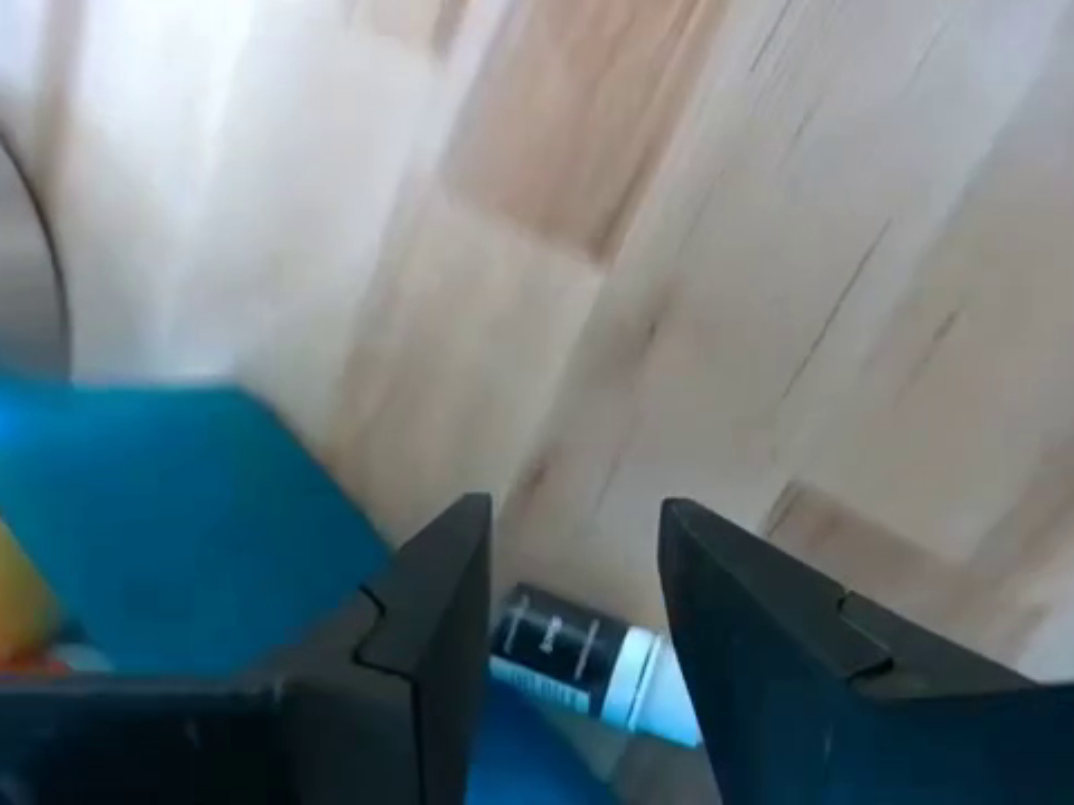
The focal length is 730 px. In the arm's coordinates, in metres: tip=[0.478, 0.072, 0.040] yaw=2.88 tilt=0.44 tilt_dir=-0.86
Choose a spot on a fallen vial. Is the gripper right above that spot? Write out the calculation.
Fallen vial: pixel (573, 656)
Where the gripper would land: (629, 496)
Error right in the image ≈ -0.008 m
Error up in the image ≈ -0.028 m
Image right, in the arm's axes = (cos(yaw), sin(yaw)) = (cos(2.88), sin(2.88)) = (-0.966, 0.259)
Image up, in the arm's axes = (-sin(yaw), cos(yaw)) = (-0.259, -0.966)
Move = error right × image right + error up × image up = -0.008 × (-0.966, 0.259) + (-0.028) × (-0.259, -0.966) = (0.015, 0.025) m
Target = tip + move = (0.478, 0.072) + (0.015, 0.025) = (0.493, 0.097) m
Distance to move = √(0.015² + 0.025²) = 0.029 m
Lined up (within 0.02 m)? 0.029 ≥ 0.02, so no
